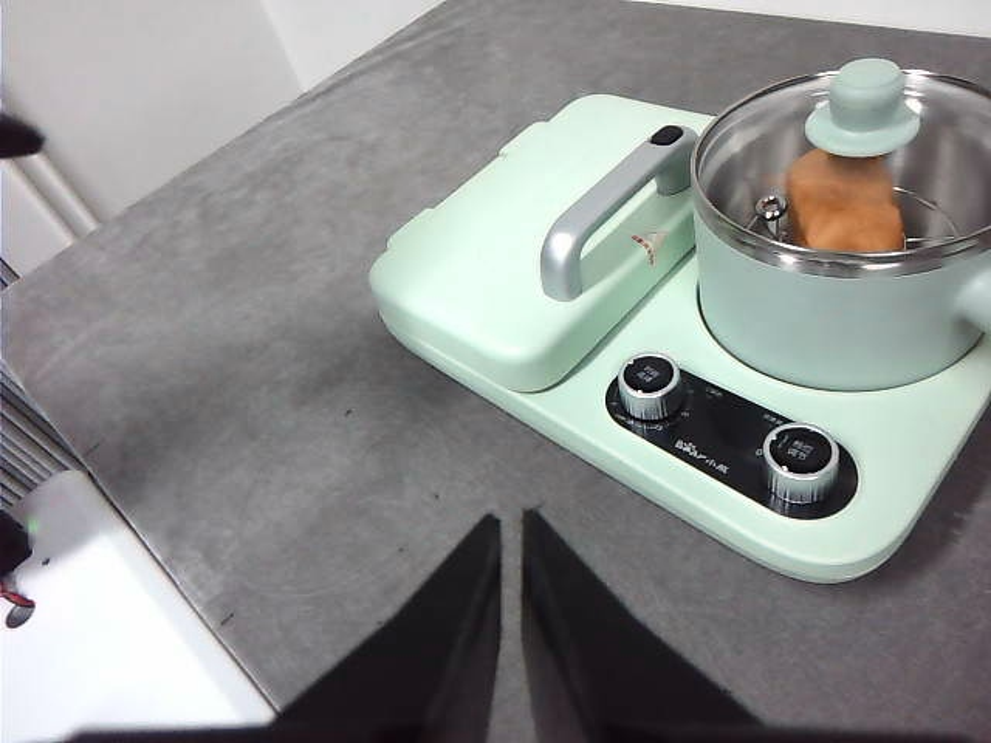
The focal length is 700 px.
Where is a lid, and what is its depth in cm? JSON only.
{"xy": [945, 112], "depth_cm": 35.5}
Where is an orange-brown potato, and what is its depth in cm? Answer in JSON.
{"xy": [841, 197], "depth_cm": 33.6}
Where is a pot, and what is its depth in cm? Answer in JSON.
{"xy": [816, 318], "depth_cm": 33.0}
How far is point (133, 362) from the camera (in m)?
0.618
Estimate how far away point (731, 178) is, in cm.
37.8
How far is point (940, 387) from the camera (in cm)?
35.0
